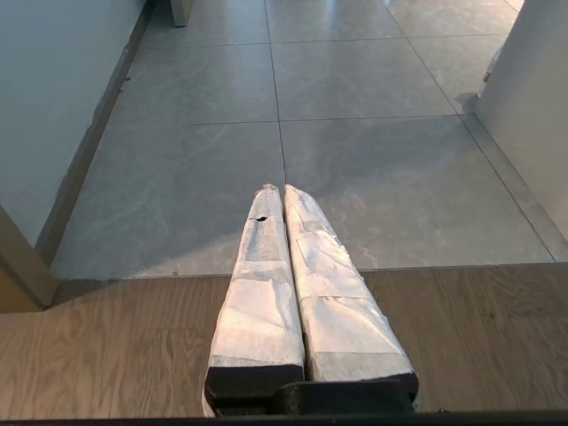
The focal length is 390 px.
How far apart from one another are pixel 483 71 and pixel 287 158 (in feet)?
3.115

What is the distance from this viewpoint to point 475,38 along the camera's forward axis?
1.810 meters

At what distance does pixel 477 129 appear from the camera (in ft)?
4.365

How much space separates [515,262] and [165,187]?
921 mm

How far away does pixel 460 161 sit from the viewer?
121.7 cm

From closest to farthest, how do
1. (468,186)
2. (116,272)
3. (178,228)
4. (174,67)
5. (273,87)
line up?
(116,272), (178,228), (468,186), (273,87), (174,67)

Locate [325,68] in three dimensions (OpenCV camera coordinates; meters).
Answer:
(0.164, -0.589, 1.602)

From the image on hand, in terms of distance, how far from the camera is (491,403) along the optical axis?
72.2cm

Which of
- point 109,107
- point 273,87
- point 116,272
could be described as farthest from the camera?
point 273,87

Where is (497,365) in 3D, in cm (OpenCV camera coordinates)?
(41.7, 30.0, 79.0)

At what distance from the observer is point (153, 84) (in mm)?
1493

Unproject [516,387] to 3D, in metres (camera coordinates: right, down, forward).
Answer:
(0.437, 0.331, 0.764)

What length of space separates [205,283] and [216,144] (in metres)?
0.526

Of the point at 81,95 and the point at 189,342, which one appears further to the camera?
the point at 81,95

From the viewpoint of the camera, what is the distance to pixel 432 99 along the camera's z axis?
4.781 ft

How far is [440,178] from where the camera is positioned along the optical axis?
1159 millimetres

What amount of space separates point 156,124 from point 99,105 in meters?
0.202

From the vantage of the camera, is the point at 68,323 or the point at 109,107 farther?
the point at 109,107

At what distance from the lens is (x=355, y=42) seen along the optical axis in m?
1.777

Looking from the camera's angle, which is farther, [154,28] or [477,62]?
[154,28]

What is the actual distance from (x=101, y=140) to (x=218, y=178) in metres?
0.458

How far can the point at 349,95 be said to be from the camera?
4.794ft

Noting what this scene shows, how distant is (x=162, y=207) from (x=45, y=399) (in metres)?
0.526
